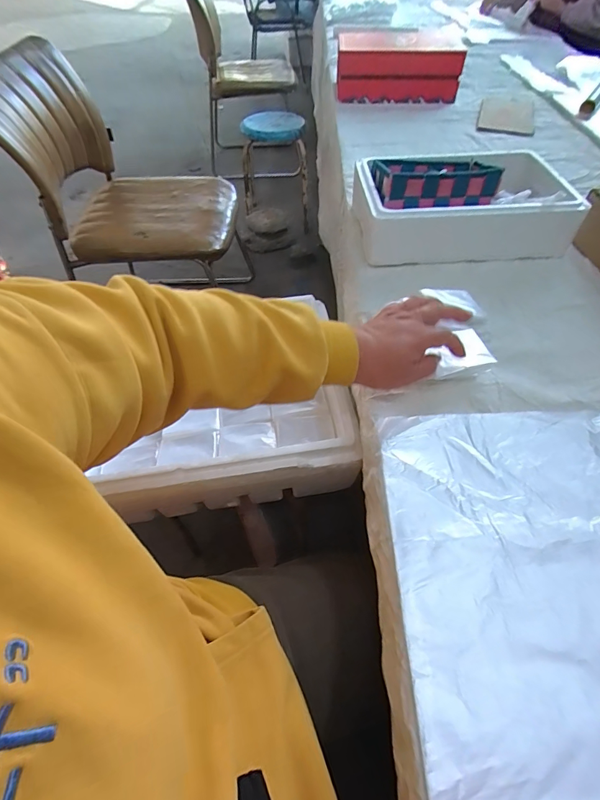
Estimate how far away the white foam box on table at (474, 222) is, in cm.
63.0
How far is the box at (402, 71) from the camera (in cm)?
104.7
